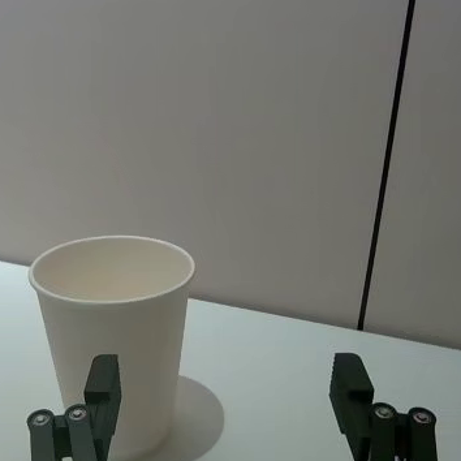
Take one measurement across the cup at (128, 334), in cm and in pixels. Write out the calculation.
Real size ~ 12.8 cm
Edges: (102, 237), (159, 442)
Size in pixels = sqrt((159 - 102)**2 + (442 - 237)**2) = 213 px
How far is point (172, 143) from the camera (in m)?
0.44
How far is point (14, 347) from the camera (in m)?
0.41
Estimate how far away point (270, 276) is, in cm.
45.4
